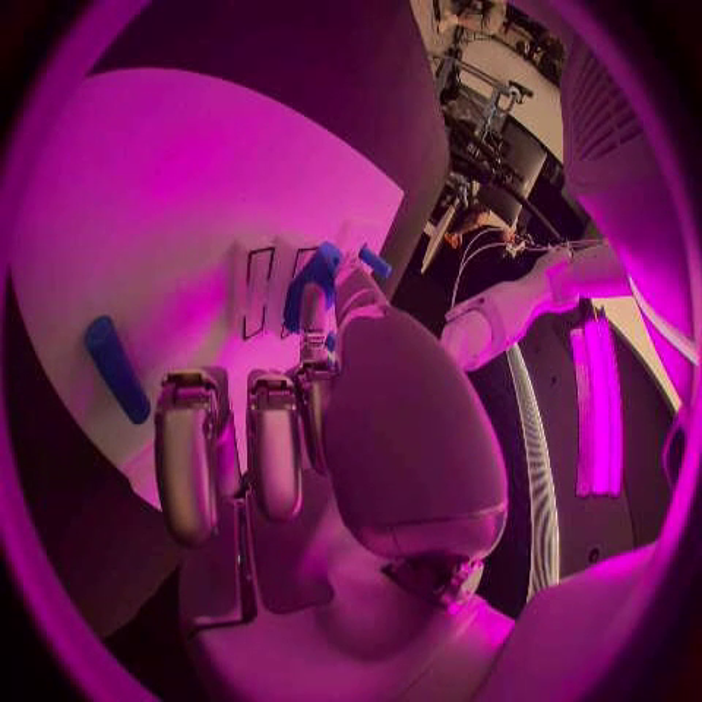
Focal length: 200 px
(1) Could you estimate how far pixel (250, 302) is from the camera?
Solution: ~0.118 m
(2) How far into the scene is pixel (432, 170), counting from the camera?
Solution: ~0.334 m
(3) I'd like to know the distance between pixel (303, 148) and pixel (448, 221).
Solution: ~1.556 m
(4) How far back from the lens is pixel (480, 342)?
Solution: ~0.341 m
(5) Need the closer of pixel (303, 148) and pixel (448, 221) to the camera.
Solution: Pixel (303, 148)
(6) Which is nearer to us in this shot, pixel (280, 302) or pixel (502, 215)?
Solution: Pixel (280, 302)
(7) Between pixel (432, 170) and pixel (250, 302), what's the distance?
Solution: ~0.436 m
